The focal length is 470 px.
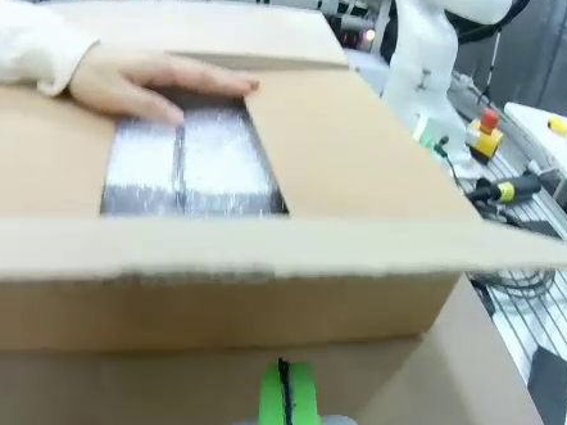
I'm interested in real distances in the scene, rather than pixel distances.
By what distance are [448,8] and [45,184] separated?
67.9 centimetres

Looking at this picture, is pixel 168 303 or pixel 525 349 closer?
pixel 168 303

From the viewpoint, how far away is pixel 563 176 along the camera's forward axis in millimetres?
903

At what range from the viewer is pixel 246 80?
14.95 inches

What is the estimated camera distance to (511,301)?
0.60 m

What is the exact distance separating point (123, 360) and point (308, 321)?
0.12 m

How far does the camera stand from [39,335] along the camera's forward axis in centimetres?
24.5

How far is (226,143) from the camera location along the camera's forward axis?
1.158ft

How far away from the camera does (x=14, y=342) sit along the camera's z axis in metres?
0.24

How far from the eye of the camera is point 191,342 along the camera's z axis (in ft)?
0.92

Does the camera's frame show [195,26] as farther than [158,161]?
Yes

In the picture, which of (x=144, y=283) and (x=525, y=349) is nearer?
(x=144, y=283)

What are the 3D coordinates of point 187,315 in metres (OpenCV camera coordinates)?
(-0.055, 0.059, 0.261)

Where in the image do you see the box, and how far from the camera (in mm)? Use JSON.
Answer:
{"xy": [182, 304], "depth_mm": 254}

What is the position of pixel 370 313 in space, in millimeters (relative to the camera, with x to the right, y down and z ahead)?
(58, 66, 299)

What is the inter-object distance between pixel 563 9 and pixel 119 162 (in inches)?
138.82

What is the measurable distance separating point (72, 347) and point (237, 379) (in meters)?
0.11

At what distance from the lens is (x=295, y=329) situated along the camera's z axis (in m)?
0.29
